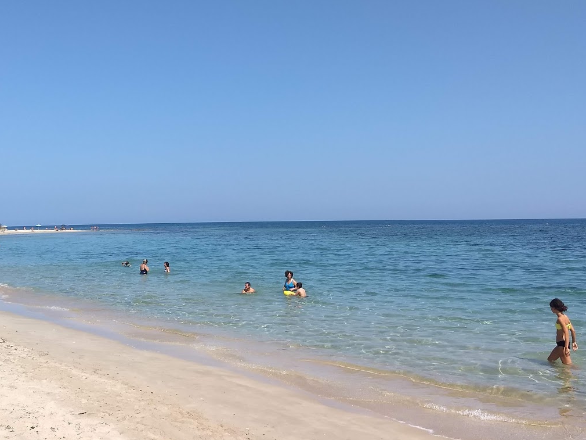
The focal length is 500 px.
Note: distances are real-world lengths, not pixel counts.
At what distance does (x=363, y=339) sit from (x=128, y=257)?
108 ft

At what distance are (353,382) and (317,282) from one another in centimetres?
1446

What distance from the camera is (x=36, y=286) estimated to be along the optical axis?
22814 millimetres

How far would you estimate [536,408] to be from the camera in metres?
8.66

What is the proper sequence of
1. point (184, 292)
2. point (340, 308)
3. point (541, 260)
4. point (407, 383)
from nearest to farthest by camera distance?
point (407, 383), point (340, 308), point (184, 292), point (541, 260)

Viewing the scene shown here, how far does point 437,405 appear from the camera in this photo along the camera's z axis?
8.62m

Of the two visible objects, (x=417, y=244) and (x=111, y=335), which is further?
(x=417, y=244)

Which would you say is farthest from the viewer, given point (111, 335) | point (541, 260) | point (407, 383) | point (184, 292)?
point (541, 260)

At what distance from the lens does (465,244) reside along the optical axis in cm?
5195

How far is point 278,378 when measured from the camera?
9723 millimetres

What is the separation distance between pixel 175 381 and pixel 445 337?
7068mm

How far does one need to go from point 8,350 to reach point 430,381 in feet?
26.8

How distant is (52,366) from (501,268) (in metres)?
25.8

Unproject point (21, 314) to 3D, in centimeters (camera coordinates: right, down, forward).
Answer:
(-857, 300, 1532)

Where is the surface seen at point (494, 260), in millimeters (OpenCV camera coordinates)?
(12582, 2457, 34385)

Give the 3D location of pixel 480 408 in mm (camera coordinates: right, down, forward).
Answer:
(2832, 2881, 8556)

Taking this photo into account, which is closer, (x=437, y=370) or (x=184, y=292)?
(x=437, y=370)

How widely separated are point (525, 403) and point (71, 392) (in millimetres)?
7117

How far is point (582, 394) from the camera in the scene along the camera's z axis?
368 inches

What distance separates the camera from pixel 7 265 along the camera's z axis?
1333 inches

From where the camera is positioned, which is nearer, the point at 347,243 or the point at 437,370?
the point at 437,370

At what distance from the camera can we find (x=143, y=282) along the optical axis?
2391cm

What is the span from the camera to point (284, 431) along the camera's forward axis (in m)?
6.96
